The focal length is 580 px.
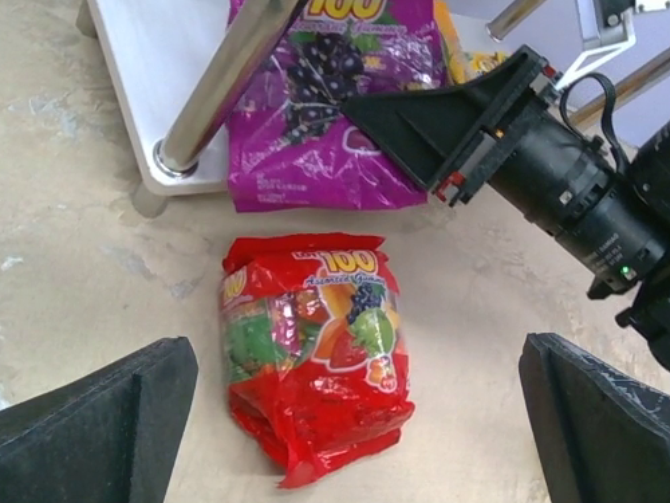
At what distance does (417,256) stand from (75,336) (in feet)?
1.037

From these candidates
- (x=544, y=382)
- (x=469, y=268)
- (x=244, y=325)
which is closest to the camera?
(x=544, y=382)

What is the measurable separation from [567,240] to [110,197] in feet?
1.045

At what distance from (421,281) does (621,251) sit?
261 mm

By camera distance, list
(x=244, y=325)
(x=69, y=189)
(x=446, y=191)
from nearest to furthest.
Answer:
(x=446, y=191) < (x=244, y=325) < (x=69, y=189)

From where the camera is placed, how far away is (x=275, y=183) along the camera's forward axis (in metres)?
0.368

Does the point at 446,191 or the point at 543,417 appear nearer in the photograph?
the point at 543,417

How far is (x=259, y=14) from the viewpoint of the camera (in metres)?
0.275

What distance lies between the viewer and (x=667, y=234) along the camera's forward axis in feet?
1.015

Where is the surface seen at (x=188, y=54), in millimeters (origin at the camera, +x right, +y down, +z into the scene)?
(-108, -147, 440)

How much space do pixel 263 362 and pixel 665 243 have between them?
258 millimetres

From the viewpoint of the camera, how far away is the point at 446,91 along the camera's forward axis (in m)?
0.334

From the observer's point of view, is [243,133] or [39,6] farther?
[39,6]

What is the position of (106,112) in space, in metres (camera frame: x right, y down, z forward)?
(-0.174, -0.107, 0.458)

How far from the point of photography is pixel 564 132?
32.5 cm

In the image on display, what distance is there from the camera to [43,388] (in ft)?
1.192

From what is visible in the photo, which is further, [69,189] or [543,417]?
[69,189]

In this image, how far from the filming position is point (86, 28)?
47.2 cm

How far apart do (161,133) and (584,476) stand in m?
0.359

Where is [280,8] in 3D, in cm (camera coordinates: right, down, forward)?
(-2.5, -11.2, 26.9)

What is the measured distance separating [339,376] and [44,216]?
22.7 centimetres

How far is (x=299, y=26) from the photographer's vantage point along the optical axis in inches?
14.15

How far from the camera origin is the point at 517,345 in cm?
60.1
